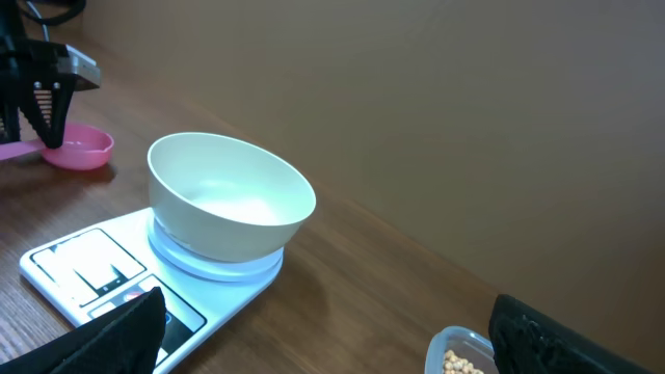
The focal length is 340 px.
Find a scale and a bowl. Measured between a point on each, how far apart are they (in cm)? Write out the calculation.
Scale: at (105, 264), depth ≈ 27.9 cm
Bowl: at (234, 198), depth ≈ 39.9 cm
Gap across the image ≈ 9.0 cm
Depth gap = 39.9 − 27.9 = 12.0 cm
Distance = √(gap across the image² + depth gap²) = √(9.0² + 12.0²) = 15.0 cm
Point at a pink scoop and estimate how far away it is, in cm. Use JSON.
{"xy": [84, 152], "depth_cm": 38.0}
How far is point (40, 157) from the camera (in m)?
0.39
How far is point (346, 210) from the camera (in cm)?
61.5
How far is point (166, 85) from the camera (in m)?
0.78
